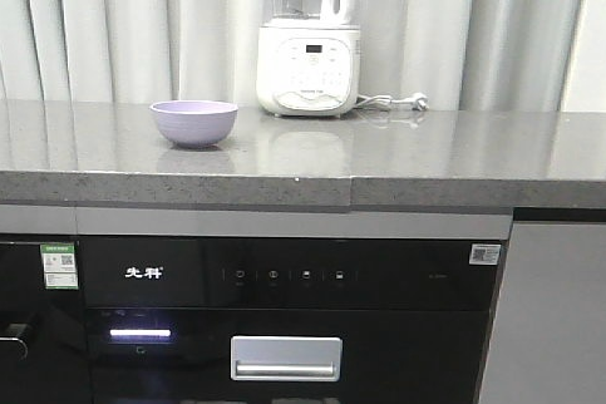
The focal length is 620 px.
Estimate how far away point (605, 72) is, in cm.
136.4
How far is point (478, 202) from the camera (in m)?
0.832
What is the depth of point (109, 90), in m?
1.390
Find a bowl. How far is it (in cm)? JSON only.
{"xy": [196, 124], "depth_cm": 91.3}
